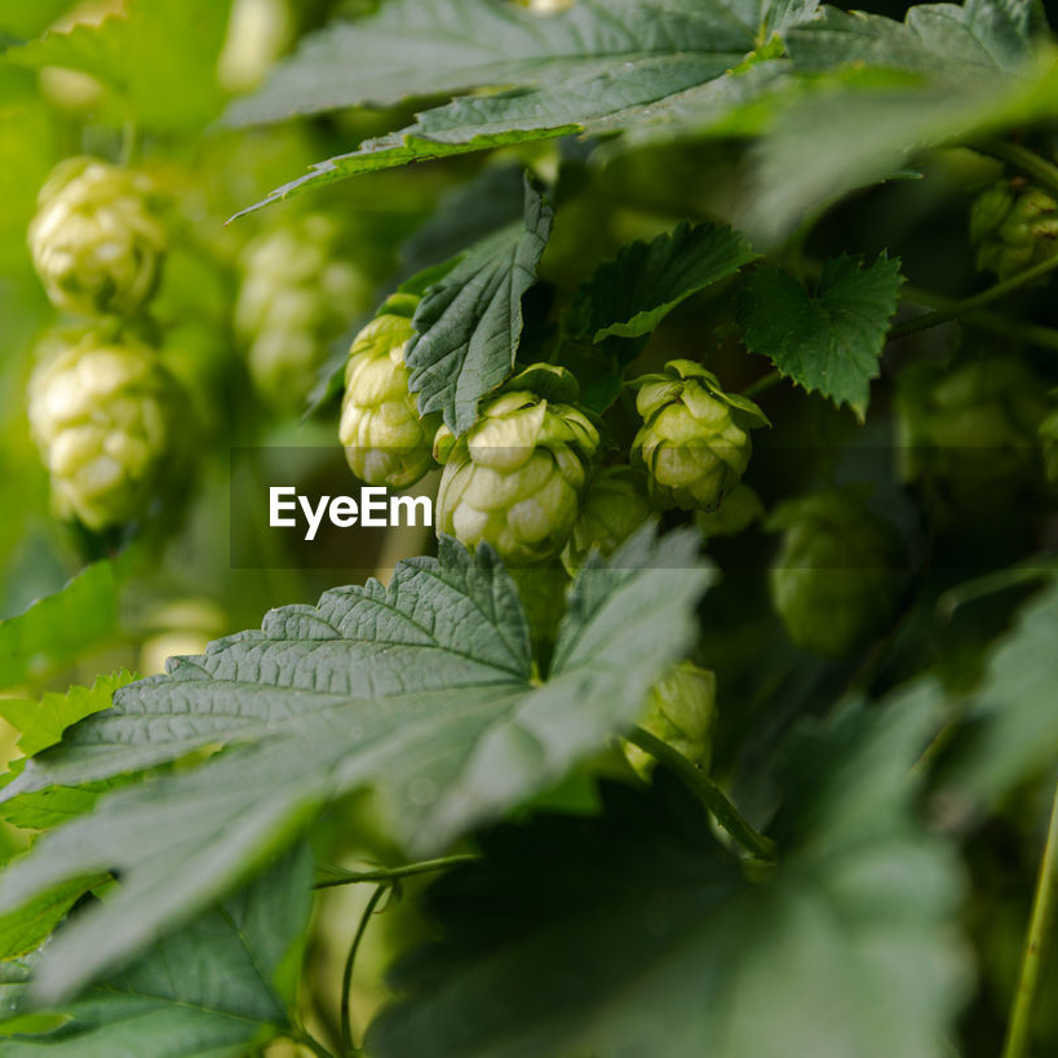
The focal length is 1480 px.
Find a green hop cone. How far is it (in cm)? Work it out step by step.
Position in the image: (105, 428)
Endpoints: (103, 333), (106, 529)
Size in pixels = sqrt((106 - 103)^2 + (529 - 333)^2) = 196 px
Actual size: about 3.6 cm
Distance from the camera = focal length * actual size / size in pixels = 1480 * 3.6 / 196 = 27.2 cm
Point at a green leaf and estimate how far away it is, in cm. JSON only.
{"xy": [349, 729], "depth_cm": 17.1}
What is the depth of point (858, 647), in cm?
23.9
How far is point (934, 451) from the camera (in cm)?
22.8
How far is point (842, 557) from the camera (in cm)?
23.3
